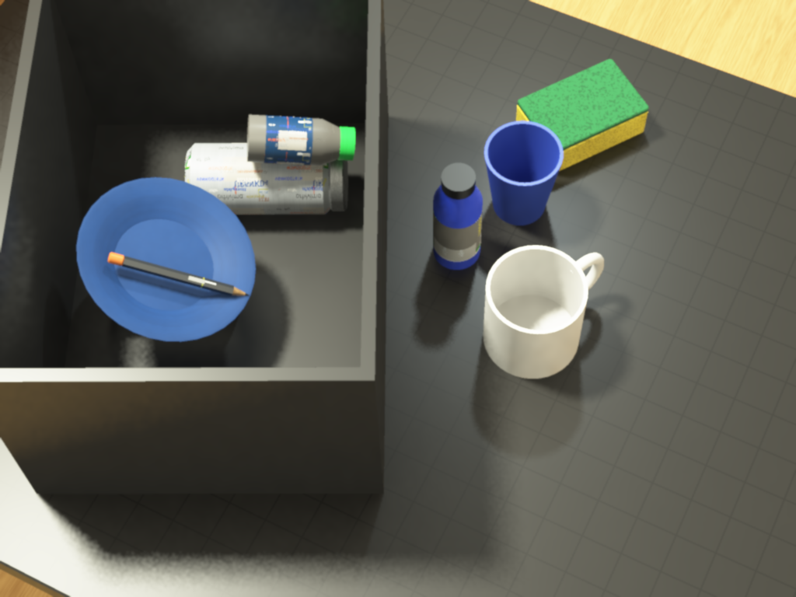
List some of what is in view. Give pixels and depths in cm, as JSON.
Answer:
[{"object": "jar", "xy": [266, 182], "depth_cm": 132.7}, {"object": "pencil", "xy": [174, 274], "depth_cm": 123.3}]

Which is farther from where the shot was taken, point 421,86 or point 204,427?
point 421,86

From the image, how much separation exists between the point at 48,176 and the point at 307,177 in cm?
23.2

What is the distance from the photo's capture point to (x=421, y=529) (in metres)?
1.22

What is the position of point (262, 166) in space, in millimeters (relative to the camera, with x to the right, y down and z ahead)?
(-125, -121, 1327)

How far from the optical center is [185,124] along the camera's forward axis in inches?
56.45

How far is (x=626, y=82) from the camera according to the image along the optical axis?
1.40 metres

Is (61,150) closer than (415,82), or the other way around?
(61,150)

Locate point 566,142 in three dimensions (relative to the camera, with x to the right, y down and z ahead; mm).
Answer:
(159, -147, 1368)

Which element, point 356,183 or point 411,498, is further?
point 356,183

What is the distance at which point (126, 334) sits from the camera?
4.328ft

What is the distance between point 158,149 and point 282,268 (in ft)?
0.61

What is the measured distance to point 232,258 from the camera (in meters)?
1.27

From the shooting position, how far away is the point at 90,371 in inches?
41.65

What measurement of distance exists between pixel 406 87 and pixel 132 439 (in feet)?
1.64

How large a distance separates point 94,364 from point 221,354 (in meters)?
0.12

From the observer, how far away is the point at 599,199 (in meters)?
1.38

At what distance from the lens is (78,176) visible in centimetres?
136.0
